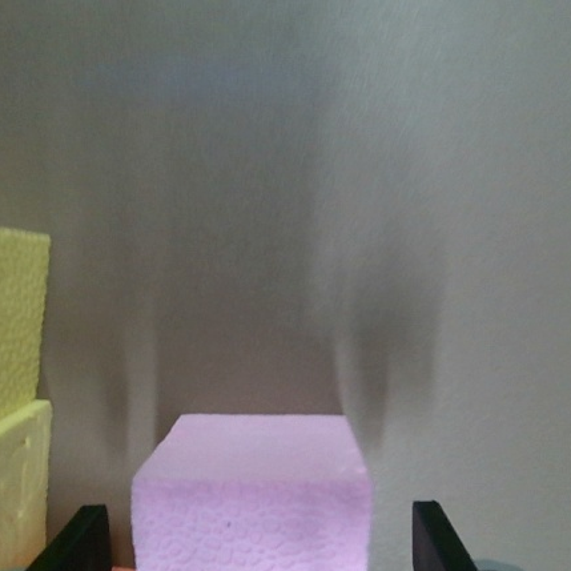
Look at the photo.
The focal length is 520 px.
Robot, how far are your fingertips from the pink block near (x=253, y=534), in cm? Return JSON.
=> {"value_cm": 3.6}
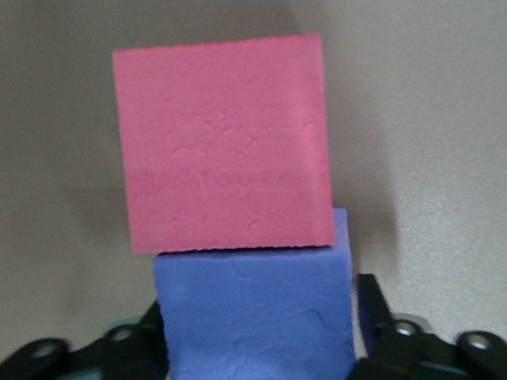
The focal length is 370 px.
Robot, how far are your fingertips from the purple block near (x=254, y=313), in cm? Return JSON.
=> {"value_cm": 5.1}
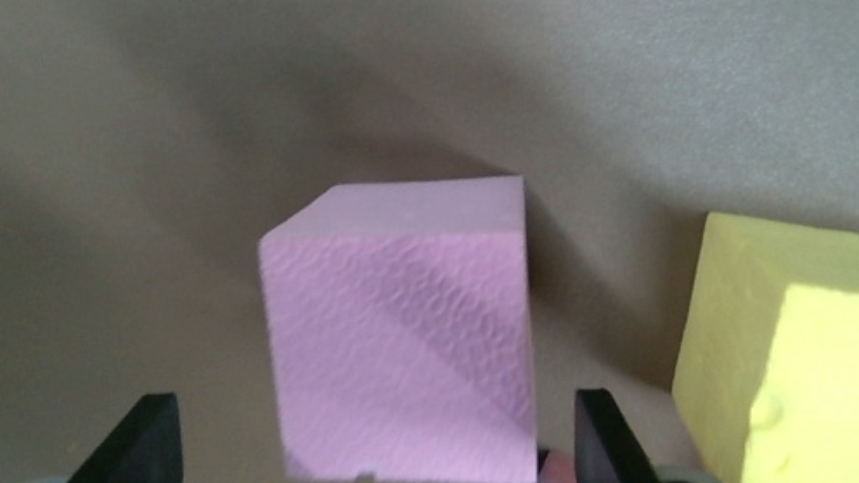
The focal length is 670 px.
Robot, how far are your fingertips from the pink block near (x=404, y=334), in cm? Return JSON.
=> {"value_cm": 3.2}
